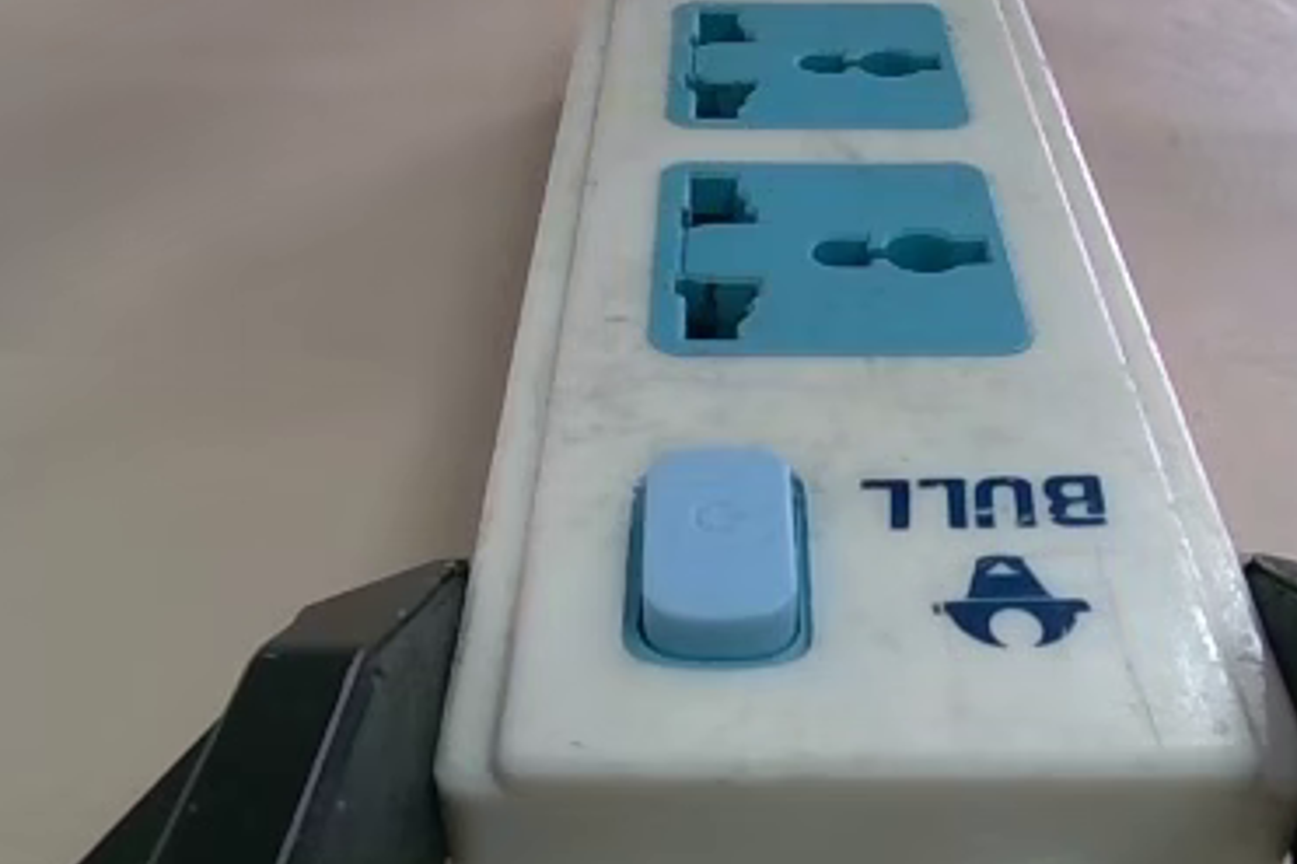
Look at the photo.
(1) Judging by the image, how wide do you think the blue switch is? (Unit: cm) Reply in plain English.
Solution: Approximately 1.2cm.
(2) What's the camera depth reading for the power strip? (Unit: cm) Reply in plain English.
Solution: 11.1cm from the camera.
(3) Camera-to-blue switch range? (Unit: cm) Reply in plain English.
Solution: 9.6cm from the camera.
